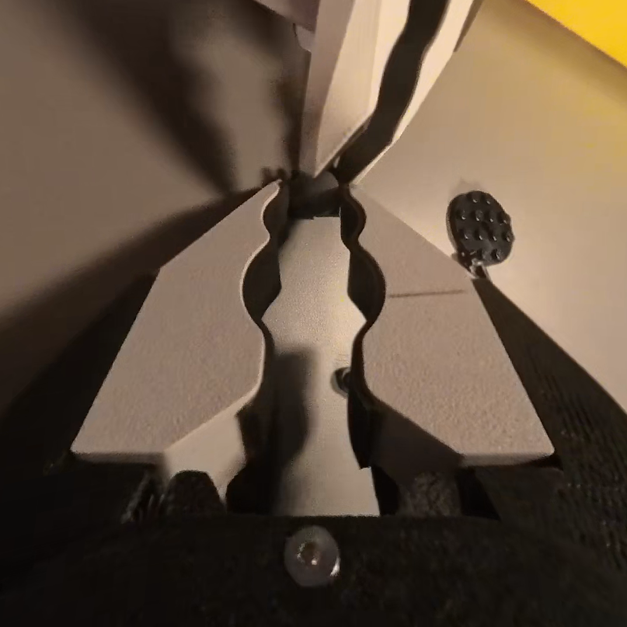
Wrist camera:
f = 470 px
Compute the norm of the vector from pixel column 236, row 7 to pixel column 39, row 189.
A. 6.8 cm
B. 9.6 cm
B
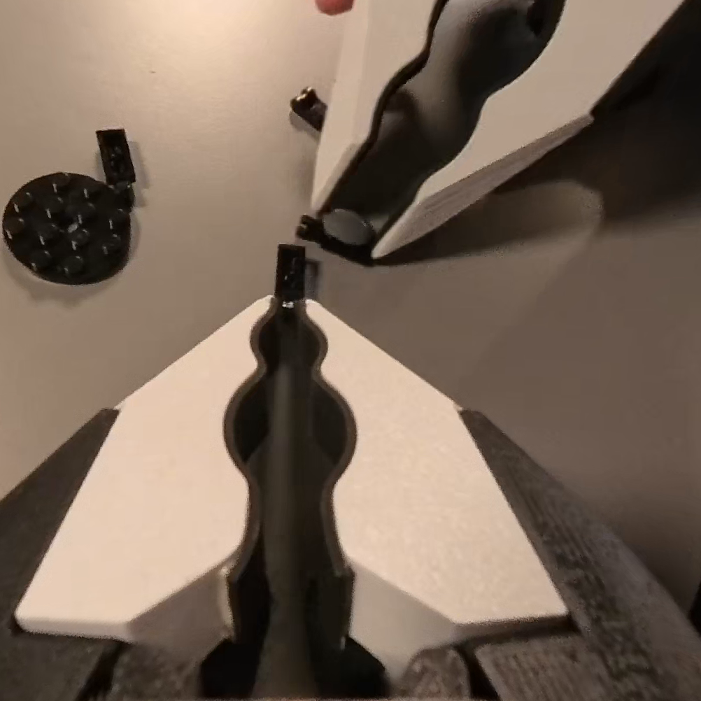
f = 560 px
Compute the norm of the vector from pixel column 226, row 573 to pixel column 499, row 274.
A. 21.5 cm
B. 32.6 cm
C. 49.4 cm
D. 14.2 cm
D
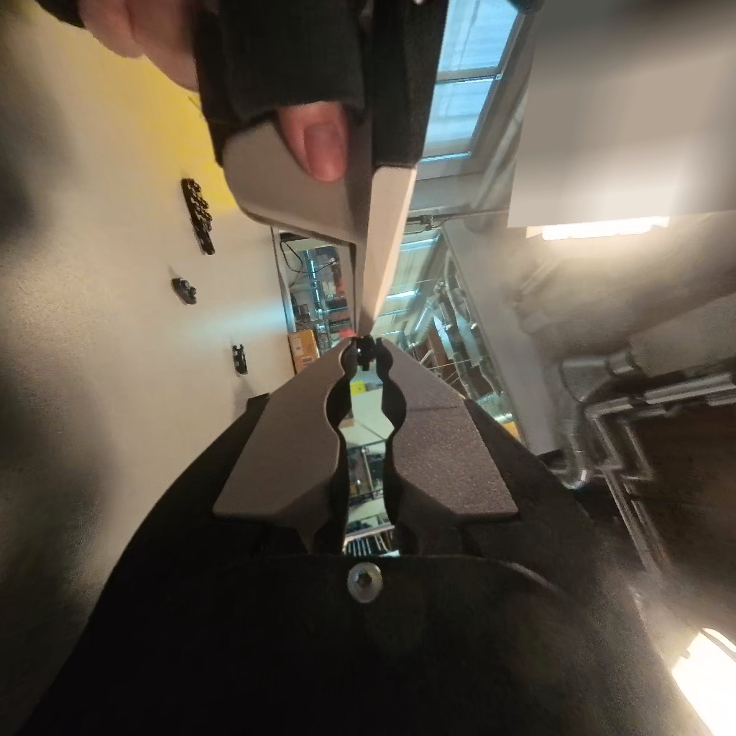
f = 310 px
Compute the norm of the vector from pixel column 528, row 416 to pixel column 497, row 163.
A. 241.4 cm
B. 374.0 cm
A
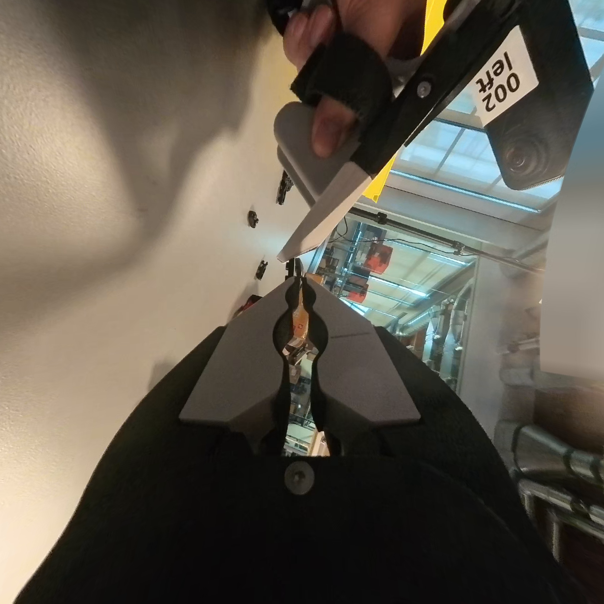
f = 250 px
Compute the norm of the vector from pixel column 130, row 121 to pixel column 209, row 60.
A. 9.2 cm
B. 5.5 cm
B
